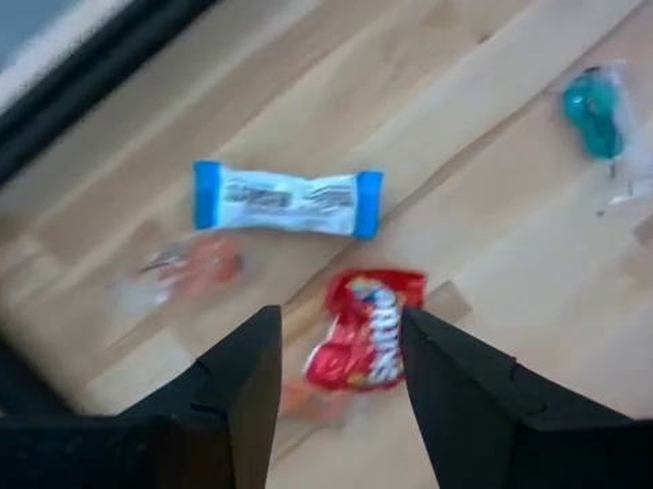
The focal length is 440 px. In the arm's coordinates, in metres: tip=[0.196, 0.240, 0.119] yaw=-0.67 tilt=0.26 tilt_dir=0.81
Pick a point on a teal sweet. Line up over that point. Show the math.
Teal sweet: pixel (595, 114)
Where the gripper would land: (317, 264)
Gap right in the image ≈ 0.142 m
Gap up in the image ≈ 0.077 m
Image right, in the arm's axes = (cos(yaw), sin(yaw)) = (cos(-0.67), sin(-0.67)) = (0.784, -0.621)
Image up, in the arm's axes = (-sin(yaw), cos(yaw)) = (0.621, 0.784)
Move = gap right · image right + gap up · image up = 0.142 · (0.784, -0.621) + 0.077 · (0.621, 0.784) = (0.159, -0.028) m
Target = tip + move = (0.196, 0.240) + (0.159, -0.028) = (0.355, 0.212) m
Distance to move = √(0.159² + (-0.028)²) = 0.161 m
Lined up before the move (within 0.02 m)? 0.161 ≥ 0.02, so no
